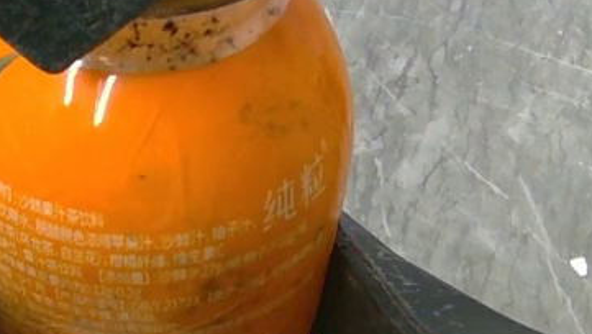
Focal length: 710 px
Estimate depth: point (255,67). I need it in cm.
Approximately 8.7 centimeters
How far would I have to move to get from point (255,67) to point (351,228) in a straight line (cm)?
Approximately 4.8 centimeters
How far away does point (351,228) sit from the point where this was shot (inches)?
Approximately 5.0 inches
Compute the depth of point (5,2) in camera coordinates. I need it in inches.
Approximately 2.4 inches
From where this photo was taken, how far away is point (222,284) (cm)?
Approximately 9.7 centimeters
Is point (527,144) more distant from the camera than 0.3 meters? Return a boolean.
True
